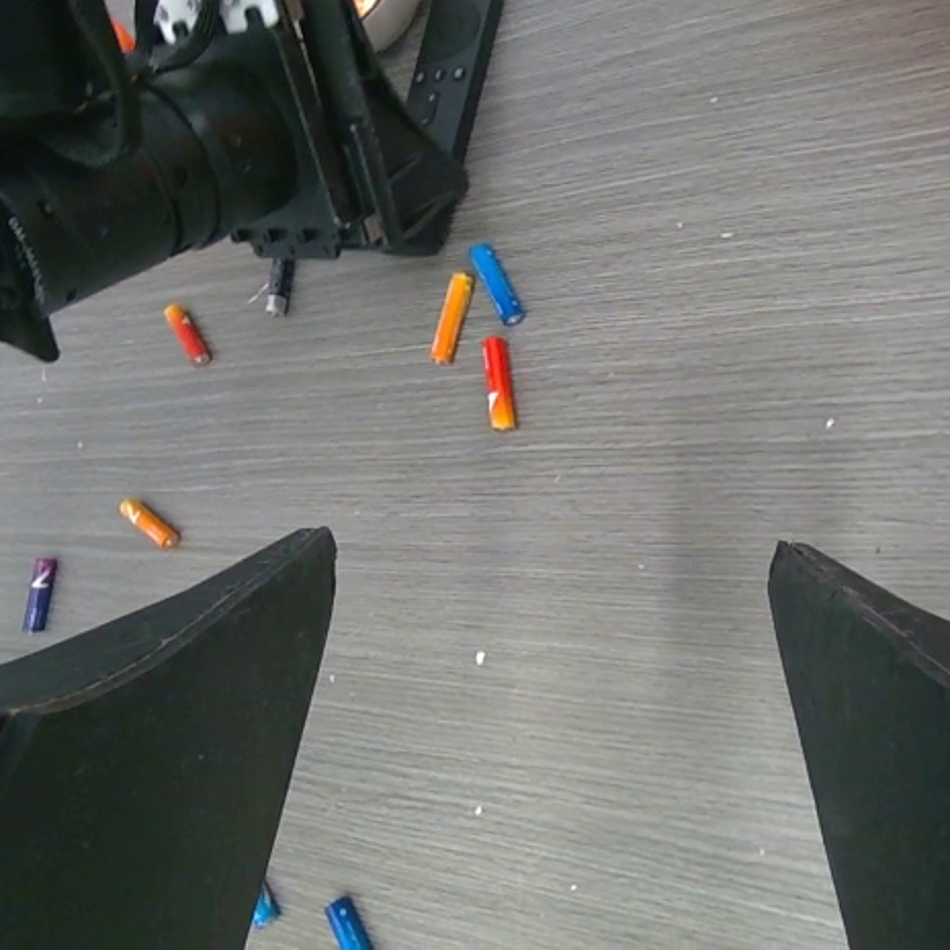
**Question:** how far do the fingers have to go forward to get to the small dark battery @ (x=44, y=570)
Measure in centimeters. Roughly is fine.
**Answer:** 16 centimeters

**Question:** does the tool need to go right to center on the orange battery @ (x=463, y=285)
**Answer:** no

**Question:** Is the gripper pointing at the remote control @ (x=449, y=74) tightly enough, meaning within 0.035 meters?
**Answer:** no

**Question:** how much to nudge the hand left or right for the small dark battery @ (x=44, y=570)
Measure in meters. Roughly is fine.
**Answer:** 0.30 meters left

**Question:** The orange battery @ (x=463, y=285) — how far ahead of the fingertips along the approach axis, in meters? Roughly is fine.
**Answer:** 0.22 meters

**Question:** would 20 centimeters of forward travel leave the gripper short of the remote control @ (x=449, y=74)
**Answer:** yes

